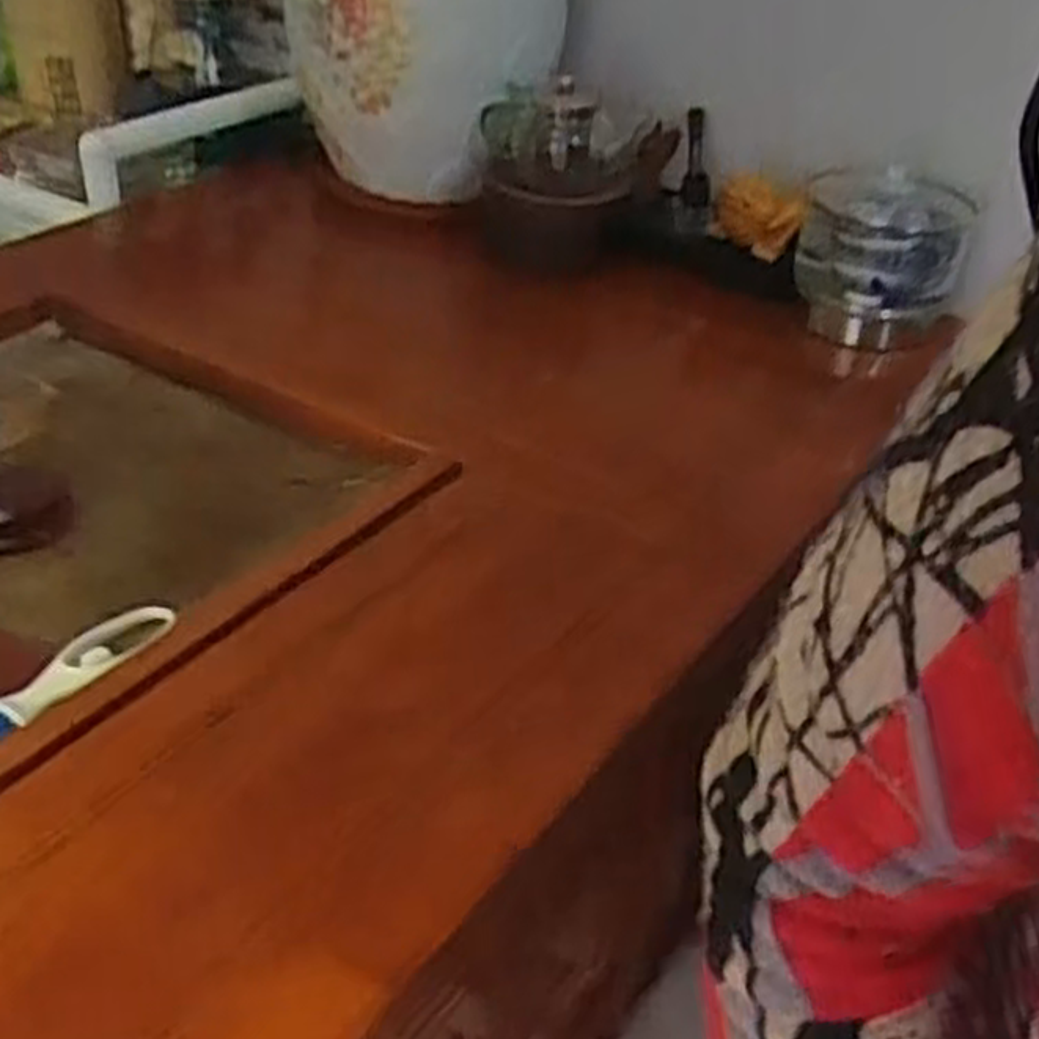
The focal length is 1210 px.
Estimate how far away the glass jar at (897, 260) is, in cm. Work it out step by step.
Edges: (886, 167), (886, 352)
Real span: about 17.3 cm
Apparent span = 352 - 167 = 185 px
Depth = focal length * real span / apparent span = 1210 * 17.3 / 185 = 113.2 cm
